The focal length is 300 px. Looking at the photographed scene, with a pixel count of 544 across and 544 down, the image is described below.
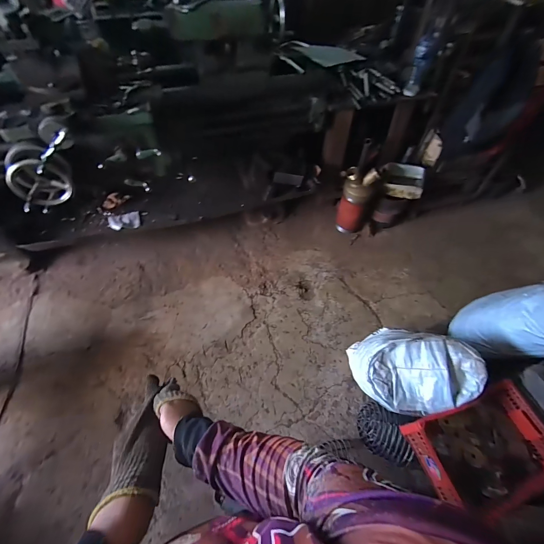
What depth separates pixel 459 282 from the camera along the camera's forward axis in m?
1.59

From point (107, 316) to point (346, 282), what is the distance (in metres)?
1.30

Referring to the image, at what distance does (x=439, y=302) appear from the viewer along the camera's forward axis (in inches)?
64.46

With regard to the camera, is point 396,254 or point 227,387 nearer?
point 227,387

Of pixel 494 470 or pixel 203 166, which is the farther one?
pixel 203 166

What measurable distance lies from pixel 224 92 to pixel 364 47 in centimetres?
105.9

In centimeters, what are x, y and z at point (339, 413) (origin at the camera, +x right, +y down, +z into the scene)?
(29.8, 62.5, 132.1)

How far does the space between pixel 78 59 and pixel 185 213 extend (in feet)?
2.62

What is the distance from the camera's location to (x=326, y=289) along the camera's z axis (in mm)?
1694

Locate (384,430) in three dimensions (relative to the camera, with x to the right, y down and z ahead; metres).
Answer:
(0.449, 0.633, 1.193)

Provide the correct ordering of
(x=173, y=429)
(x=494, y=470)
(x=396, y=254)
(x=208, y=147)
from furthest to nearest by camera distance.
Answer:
(x=396, y=254)
(x=208, y=147)
(x=494, y=470)
(x=173, y=429)

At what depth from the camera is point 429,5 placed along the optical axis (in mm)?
1502

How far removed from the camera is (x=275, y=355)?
4.783ft

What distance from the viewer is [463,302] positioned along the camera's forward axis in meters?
1.56

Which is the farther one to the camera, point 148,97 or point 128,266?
point 128,266

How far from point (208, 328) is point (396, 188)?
130.5cm

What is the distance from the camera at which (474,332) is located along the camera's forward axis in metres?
1.30

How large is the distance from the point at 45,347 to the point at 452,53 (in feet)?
8.11

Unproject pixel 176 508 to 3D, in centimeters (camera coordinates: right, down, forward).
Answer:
(-36.5, 90.1, 113.9)

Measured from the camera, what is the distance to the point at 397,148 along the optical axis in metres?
1.77

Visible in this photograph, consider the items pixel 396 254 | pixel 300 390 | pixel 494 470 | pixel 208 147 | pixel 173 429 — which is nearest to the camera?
pixel 173 429

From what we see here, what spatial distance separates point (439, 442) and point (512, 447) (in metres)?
0.26

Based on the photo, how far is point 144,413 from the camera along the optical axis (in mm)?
515
